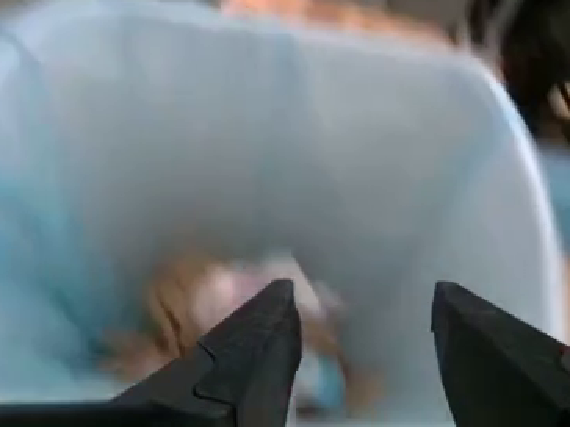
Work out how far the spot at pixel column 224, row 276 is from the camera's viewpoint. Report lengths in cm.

30.9

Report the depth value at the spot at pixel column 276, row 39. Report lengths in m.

0.236

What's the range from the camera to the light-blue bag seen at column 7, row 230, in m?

0.203

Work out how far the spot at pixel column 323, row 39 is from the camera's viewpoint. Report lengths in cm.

23.5

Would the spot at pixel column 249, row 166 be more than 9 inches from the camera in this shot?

yes

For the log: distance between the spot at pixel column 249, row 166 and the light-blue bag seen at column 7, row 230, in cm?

12.6

